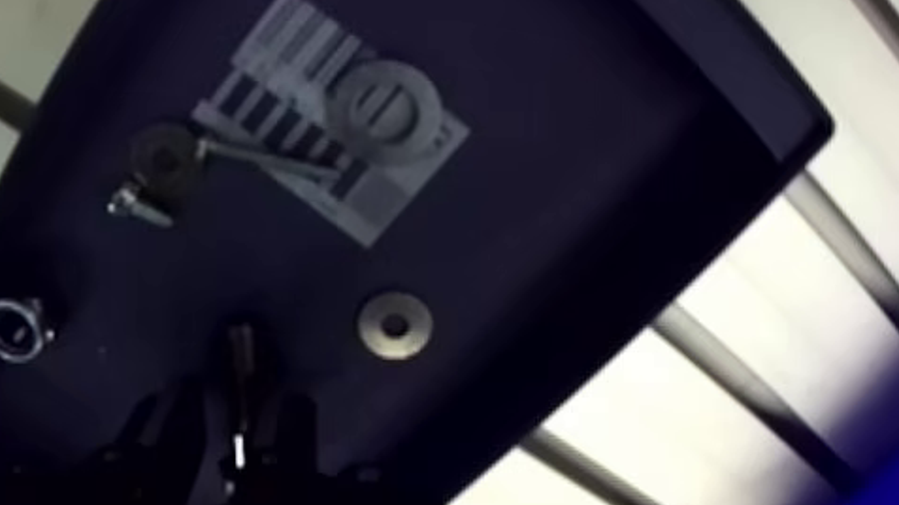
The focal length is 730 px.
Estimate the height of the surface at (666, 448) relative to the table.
It's 0 cm up.
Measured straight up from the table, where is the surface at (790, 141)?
It's 3 cm up.
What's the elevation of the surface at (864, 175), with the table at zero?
Its height is 0 cm.
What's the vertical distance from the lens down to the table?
The camera is at 16 cm.
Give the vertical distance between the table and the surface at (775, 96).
Its height is 3 cm.
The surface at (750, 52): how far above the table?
Its height is 3 cm.
